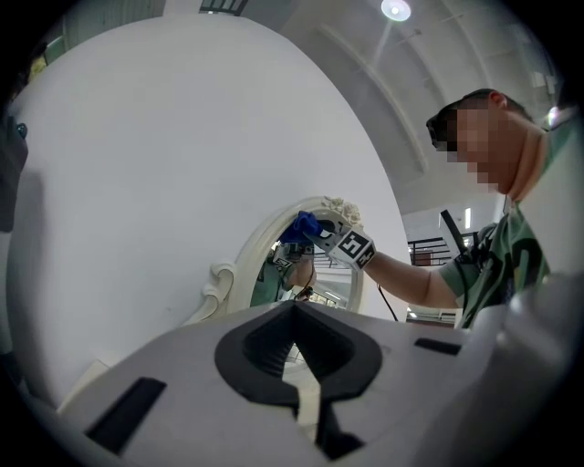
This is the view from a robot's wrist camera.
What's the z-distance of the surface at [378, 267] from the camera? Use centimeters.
It's 31.9 cm away.
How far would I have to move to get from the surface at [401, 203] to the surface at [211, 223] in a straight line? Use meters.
Approximately 5.749 m.
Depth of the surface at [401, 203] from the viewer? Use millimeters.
I'd estimate 4171 mm.
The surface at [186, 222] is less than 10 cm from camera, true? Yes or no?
no
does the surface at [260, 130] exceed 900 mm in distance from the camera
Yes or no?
no
